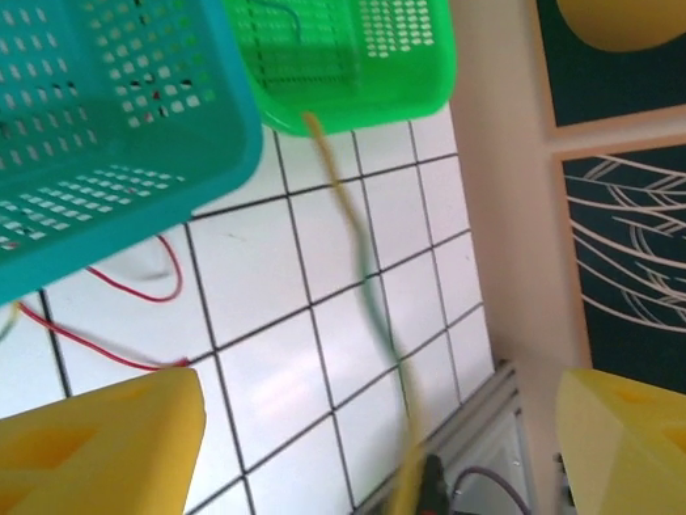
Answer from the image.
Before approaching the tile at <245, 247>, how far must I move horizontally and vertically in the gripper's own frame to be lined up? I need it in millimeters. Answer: The in-plane displacement from the gripper axis to the tile at <245, 247> amounts to 104 mm to the left and 142 mm down.
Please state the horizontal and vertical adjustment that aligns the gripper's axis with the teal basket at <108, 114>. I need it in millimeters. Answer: You'd move 173 mm to the left and 24 mm down.
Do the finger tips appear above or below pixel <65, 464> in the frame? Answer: The finger tips appear above pixel <65, 464> in the frame.
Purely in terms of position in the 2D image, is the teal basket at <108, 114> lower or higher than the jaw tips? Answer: The teal basket at <108, 114> is higher in the 2D image.
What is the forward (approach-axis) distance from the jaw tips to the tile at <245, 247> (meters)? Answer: Roughly 0.28 m.
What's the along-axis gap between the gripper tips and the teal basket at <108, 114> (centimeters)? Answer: The teal basket at <108, 114> is 25 cm ahead.
